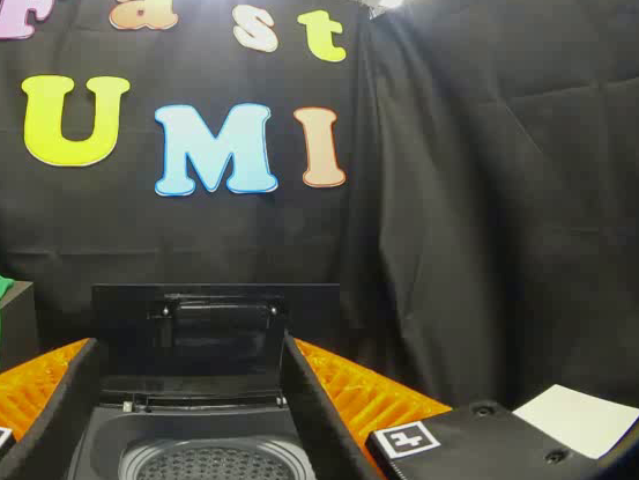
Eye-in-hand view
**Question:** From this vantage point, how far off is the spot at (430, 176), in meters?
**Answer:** roughly 1.161 meters

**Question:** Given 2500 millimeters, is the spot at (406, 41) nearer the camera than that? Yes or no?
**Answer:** yes

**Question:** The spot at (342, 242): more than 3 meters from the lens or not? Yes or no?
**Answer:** no

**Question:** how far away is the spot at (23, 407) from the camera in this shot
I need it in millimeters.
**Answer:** roughly 74 millimeters

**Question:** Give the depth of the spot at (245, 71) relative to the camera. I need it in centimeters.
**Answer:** roughly 109.3 centimeters

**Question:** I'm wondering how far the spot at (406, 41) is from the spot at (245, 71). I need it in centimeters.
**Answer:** roughly 64.4 centimeters

